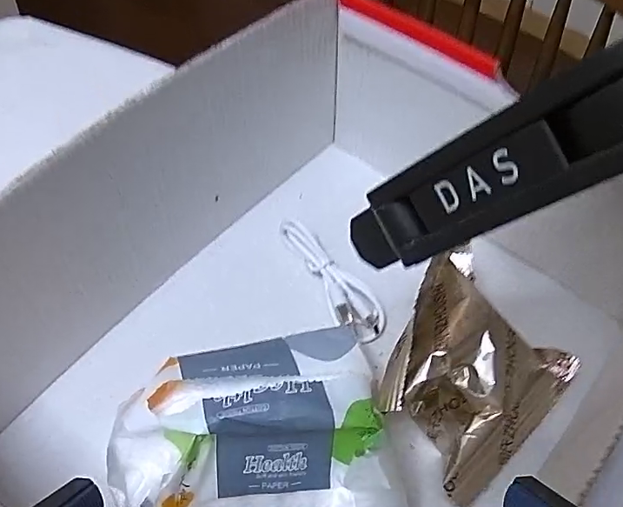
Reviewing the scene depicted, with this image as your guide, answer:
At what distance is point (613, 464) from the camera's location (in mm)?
269

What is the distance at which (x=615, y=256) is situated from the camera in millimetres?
292

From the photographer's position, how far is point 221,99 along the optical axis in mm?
291

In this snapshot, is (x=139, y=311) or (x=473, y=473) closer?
(x=473, y=473)

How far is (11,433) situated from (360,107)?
0.807 ft

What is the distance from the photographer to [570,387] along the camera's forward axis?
0.959 ft

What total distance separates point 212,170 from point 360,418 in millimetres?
147

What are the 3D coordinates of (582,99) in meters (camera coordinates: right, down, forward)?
(0.043, -0.026, 0.097)

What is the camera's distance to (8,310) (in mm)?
246

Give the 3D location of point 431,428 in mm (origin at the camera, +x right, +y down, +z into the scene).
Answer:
(52, 74, 271)

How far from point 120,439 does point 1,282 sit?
0.078m

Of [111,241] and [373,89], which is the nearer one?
[111,241]

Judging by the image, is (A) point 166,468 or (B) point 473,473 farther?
(B) point 473,473

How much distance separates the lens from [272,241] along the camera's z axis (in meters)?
0.346

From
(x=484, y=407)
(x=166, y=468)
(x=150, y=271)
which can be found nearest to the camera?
(x=166, y=468)

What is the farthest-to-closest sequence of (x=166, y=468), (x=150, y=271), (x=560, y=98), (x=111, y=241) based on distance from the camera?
(x=150, y=271) > (x=111, y=241) > (x=166, y=468) > (x=560, y=98)

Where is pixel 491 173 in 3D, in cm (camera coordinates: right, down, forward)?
(3.2, -1.5, 11.3)

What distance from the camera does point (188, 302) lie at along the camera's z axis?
32.1 cm

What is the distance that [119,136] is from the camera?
254 millimetres

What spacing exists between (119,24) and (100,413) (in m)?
1.864

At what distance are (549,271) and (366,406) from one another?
151 millimetres

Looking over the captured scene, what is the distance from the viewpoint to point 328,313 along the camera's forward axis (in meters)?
0.318

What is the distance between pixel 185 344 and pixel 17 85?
273mm
